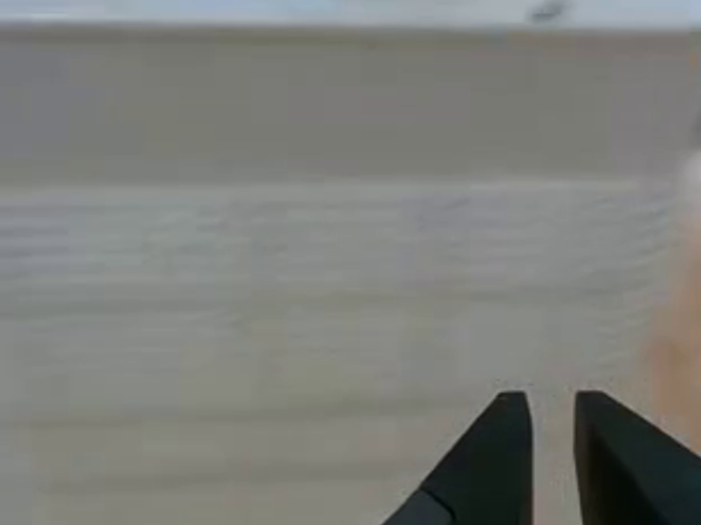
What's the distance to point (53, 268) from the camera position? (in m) 0.132
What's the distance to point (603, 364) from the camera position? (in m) 0.142
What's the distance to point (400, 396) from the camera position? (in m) 0.145
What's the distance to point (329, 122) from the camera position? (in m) 0.118
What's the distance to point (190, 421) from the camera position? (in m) 0.145
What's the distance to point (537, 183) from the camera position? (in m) 0.123
